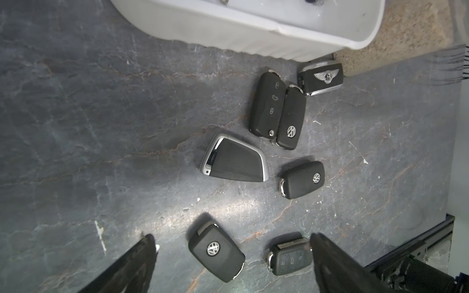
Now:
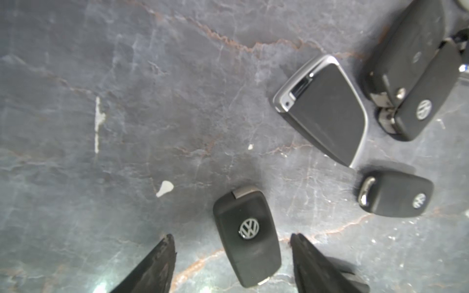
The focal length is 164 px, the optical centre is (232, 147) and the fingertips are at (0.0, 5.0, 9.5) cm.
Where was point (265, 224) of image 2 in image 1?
[221, 241]
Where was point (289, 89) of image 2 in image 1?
[206, 160]
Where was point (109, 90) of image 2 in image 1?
[101, 213]
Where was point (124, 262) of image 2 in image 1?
out of view
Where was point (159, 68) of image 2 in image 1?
[125, 187]
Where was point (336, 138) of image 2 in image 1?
[245, 173]
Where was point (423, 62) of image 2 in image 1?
[277, 110]
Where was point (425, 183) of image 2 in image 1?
[316, 166]
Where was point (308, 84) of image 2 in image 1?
[216, 153]
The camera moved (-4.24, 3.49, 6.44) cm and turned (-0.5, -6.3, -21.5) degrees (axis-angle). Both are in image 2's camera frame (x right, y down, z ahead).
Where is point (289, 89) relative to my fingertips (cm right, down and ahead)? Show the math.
Same point in image 1: (206, 160)
Lens distortion: small
With the camera's turn undone = (206, 160) rotated by (0.5, 6.3, 21.5) degrees = (221, 151)
Parallax in x = 221 - 289 = -68 px
Pixels from centre = 221 - 232 = -11 px
Depth = (focal length × move right - pixels from centre × move ahead) / parallax = (164 × (-4.24) - (-11) × 6.44) / (-68) = (-695.36 - (-70.84)) / (-68) = -624.52 / (-68) = 9.2 cm
Right of the camera = (x - centre x) × depth / focal length = (289 - 232) × 9.2 / 164 = 3.2 cm
Down from the camera = (y - centre y) × depth / focal length = (89 - 147) × 9.2 / 164 = -3.3 cm
Offset = (right, down, depth) - fingertips = (3.2, -3.3, 9.2) - (0.0, 5.0, 9.5) = (3.2, -8.3, -0.3) cm
If I closed now, would that point be between the fingertips? no
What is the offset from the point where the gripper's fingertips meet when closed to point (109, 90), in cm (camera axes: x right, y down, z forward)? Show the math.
Same point in image 1: (101, 213)
Lens distortion: small, but non-square pixels can throw off triangulation
Depth ≈ 7.9 cm
Right of the camera = (x - centre x) × depth / focal length = (109 - 232) × 7.9 / 164 = -5.9 cm
Down from the camera = (y - centre y) × depth / focal length = (90 - 147) × 7.9 / 164 = -2.7 cm
Offset = (right, down, depth) - fingertips = (-5.9, -2.7, 7.9) - (0.0, 5.0, 9.5) = (-5.9, -7.7, -1.6) cm
If I closed now, would that point be between the fingertips? no
